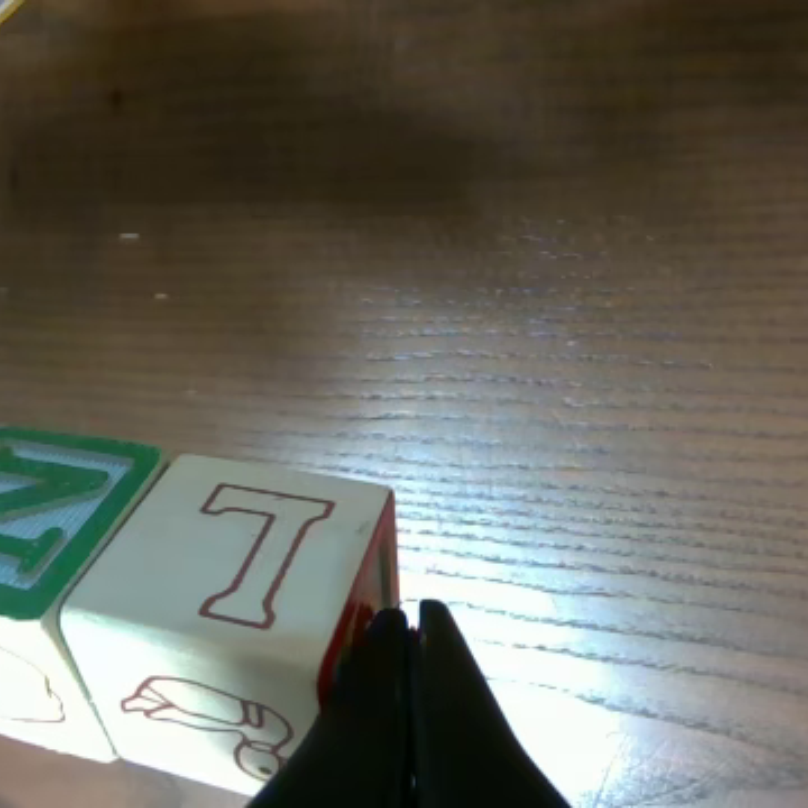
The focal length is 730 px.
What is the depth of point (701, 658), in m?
0.179
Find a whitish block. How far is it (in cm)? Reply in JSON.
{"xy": [227, 595], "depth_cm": 7.7}
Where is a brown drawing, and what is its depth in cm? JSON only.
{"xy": [182, 703], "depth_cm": 8.0}
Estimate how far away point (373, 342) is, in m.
0.182
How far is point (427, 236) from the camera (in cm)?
17.4
